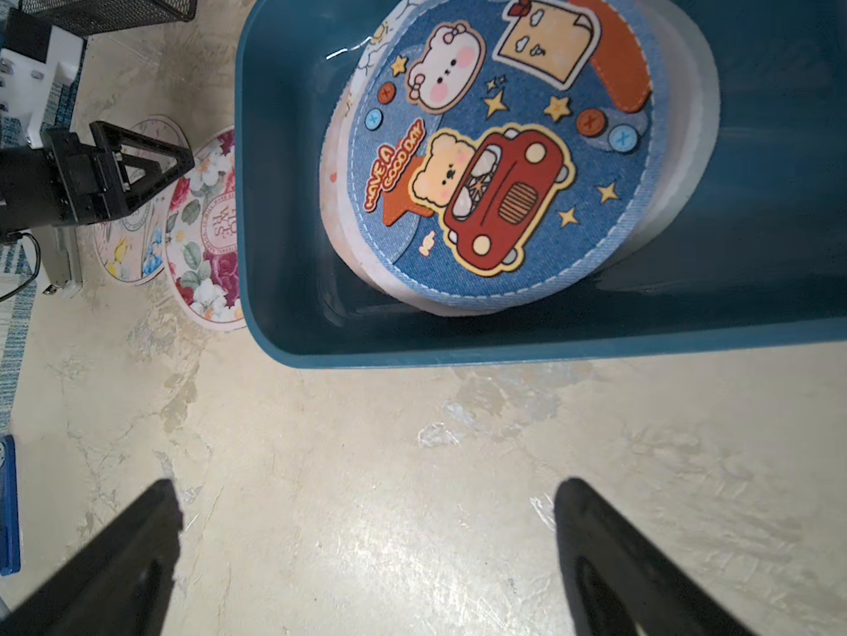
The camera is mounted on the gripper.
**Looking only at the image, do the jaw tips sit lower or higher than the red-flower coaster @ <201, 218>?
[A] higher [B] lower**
[B] lower

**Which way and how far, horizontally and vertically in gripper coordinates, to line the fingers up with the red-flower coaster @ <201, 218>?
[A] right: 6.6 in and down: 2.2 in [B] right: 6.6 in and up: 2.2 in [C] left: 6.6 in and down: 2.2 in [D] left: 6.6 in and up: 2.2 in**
[C] left: 6.6 in and down: 2.2 in

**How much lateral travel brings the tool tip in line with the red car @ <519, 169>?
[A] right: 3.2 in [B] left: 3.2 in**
[A] right: 3.2 in

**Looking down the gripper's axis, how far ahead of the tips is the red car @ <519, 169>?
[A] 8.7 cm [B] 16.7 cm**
[B] 16.7 cm

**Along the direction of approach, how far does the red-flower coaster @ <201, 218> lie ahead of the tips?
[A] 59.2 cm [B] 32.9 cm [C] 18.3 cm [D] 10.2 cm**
[B] 32.9 cm

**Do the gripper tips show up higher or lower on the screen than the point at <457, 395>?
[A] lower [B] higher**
[A] lower

